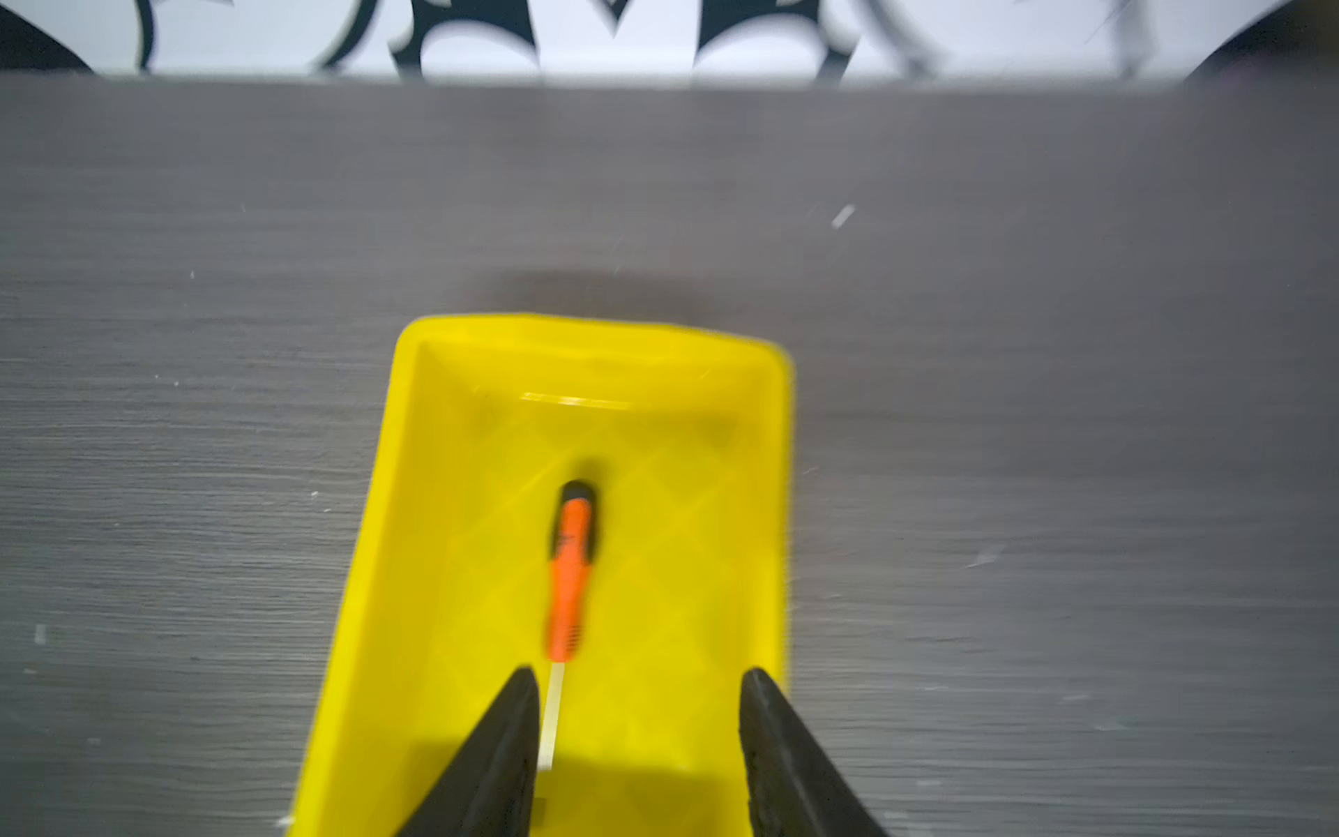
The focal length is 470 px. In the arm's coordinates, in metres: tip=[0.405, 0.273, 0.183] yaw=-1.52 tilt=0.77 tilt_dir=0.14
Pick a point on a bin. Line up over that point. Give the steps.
Bin: at (593, 333)
Spot straight below the gripper: (672, 611)
Offset right in the image: about -0.031 m
Offset up in the image: about 0.114 m
Image right, in the arm's axes = (cos(yaw), sin(yaw)) = (cos(-1.52), sin(-1.52)) = (0.051, -0.999)
Image up, in the arm's axes = (-sin(yaw), cos(yaw)) = (0.999, 0.051)
Move = offset right * image right + offset up * image up = -0.031 * (0.051, -0.999) + 0.114 * (0.999, 0.051) = (0.112, 0.037) m
New position = tip + move = (0.405, 0.273) + (0.112, 0.037) = (0.517, 0.310) m
Length of the move = sqrt(0.112^2 + 0.037^2) = 0.118 m
Lined up already (within 0.02 m)? 0.118 >= 0.02, so no
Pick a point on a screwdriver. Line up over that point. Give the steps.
Screwdriver: at (572, 572)
Spot straight below the gripper: (672, 611)
Offset right in the image: about -0.048 m
Offset up in the image: about 0.018 m
Image right, in the arm's axes = (cos(yaw), sin(yaw)) = (cos(-1.52), sin(-1.52)) = (0.051, -0.999)
Image up, in the arm's axes = (-sin(yaw), cos(yaw)) = (0.999, 0.051)
Move = offset right * image right + offset up * image up = -0.048 * (0.051, -0.999) + 0.018 * (0.999, 0.051) = (0.016, 0.049) m
New position = tip + move = (0.405, 0.273) + (0.016, 0.049) = (0.421, 0.322) m
Length of the move = sqrt(0.016^2 + 0.049^2) = 0.052 m
Lined up already (within 0.02 m)? 0.052 >= 0.02, so no
